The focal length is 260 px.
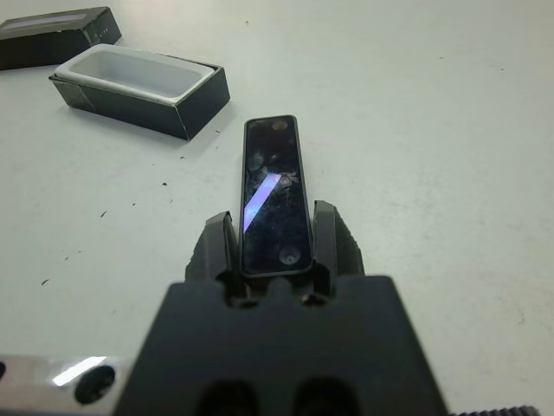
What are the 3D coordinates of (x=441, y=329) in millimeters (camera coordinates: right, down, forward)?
(71, 49, 116)

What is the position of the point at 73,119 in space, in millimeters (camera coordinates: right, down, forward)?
(-175, -85, 209)

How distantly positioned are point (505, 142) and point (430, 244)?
0.104 m

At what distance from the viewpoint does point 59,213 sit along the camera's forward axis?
0.522ft

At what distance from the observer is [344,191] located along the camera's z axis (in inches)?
6.23

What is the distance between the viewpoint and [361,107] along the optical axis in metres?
0.198

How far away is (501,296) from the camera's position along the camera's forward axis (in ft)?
0.400

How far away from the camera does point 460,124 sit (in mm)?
183

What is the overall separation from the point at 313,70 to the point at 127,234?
200 mm

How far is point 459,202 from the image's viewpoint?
0.150 meters

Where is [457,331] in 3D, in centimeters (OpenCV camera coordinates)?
(7.8, 4.9, 11.5)

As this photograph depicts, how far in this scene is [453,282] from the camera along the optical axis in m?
0.127

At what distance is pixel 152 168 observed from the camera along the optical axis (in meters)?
0.175

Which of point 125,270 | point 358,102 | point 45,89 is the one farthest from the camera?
point 45,89

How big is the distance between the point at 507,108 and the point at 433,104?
5.5 cm

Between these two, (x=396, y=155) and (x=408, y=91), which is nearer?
(x=396, y=155)

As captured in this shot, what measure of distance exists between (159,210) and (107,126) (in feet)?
0.339

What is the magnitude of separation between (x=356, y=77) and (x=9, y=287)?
0.277m

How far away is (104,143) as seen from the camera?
19.0cm

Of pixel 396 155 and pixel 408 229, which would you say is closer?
pixel 408 229

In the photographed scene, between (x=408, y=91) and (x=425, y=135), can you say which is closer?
(x=425, y=135)

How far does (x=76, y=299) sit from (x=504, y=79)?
1.118 feet

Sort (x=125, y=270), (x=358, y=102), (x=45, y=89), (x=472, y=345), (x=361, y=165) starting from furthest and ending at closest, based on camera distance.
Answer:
(x=45, y=89), (x=358, y=102), (x=361, y=165), (x=125, y=270), (x=472, y=345)
